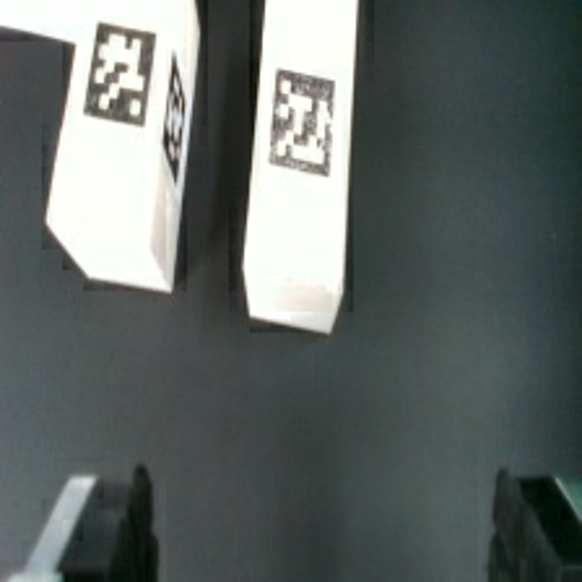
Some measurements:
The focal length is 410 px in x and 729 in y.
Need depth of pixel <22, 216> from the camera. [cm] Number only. 15.0
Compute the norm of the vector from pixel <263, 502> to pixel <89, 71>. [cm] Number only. 9.5
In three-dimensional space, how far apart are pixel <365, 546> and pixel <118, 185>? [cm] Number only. 10.1
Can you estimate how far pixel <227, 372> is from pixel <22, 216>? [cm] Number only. 8.2
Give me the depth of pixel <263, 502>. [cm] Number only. 13.8
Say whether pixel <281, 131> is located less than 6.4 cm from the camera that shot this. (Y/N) N
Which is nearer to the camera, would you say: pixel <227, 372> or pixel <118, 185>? pixel <118, 185>
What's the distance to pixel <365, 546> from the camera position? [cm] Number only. 13.7
